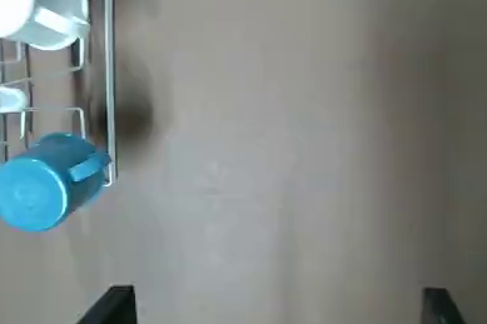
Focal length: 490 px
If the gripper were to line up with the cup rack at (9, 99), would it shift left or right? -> left
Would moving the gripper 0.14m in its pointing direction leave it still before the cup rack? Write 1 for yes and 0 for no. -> 1
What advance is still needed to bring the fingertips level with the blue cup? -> about 0.231m
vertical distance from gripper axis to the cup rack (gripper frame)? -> up by 0.052m
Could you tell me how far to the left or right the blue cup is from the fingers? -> left by 0.198m
